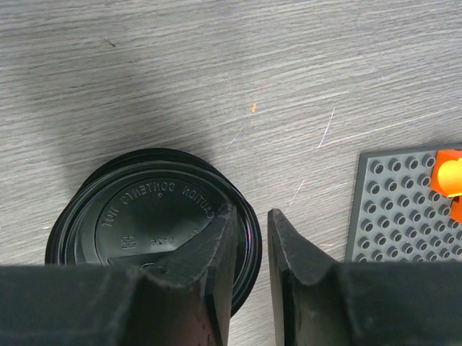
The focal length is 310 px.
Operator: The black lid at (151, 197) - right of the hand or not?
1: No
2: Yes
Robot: 1: No
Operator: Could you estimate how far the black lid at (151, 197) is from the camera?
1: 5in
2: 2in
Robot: 1: 5in
